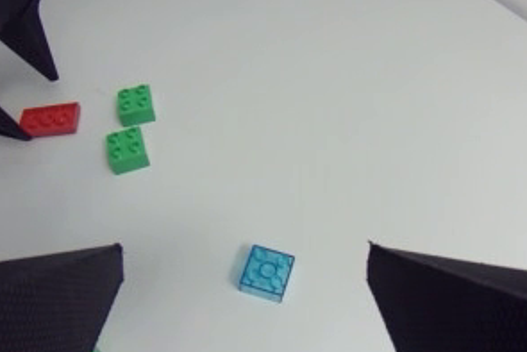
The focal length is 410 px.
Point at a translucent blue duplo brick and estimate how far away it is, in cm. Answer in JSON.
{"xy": [268, 268], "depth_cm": 27.1}
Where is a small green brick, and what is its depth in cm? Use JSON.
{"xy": [125, 142], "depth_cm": 33.4}
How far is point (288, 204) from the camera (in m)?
0.321
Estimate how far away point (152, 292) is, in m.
0.277
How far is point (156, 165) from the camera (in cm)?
34.3
